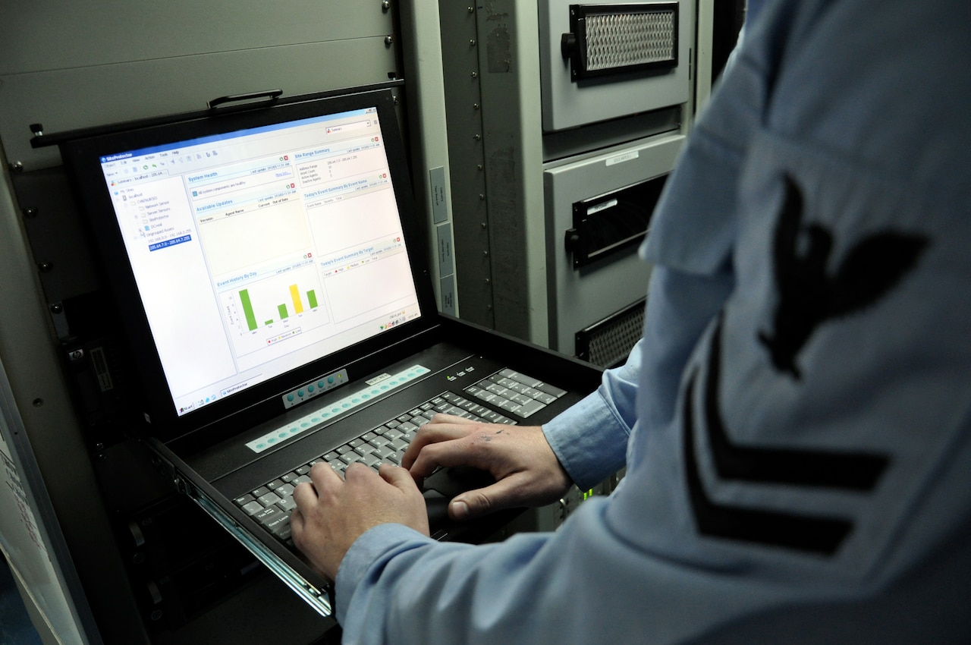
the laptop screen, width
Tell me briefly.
Best guess: 12.6 inches.

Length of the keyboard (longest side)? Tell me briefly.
Somewhere around 15.1 inches.

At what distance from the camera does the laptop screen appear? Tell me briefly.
46.2 inches, roughly.

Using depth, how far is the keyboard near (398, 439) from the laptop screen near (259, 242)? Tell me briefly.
Straight line: 11.6 inches.

